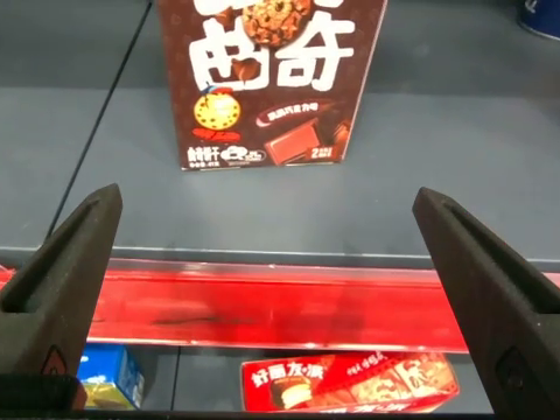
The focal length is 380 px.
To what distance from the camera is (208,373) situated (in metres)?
0.540

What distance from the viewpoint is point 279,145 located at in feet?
0.669

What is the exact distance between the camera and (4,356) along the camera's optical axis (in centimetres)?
6.1

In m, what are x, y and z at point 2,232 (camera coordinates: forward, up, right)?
(0.175, -0.011, -0.137)

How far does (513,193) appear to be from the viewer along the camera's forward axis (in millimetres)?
217

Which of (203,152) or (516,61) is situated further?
(516,61)

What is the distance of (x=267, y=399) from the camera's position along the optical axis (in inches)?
16.75

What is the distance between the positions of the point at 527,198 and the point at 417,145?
64 millimetres

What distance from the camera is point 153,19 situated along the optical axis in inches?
12.55

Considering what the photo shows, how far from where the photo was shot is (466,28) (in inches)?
13.08

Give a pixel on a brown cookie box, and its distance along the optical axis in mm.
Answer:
(268, 81), 175 mm

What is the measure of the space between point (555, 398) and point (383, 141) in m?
0.180

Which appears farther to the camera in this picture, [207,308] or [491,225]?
[491,225]

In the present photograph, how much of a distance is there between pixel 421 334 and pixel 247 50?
0.157 meters

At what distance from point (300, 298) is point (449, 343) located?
3.23 inches

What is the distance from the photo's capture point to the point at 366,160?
0.224 metres

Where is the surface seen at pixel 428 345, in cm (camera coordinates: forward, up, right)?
(19.8, -6.8, 7.4)

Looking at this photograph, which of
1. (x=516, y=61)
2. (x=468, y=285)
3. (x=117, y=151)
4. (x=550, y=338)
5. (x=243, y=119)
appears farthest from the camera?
(x=516, y=61)
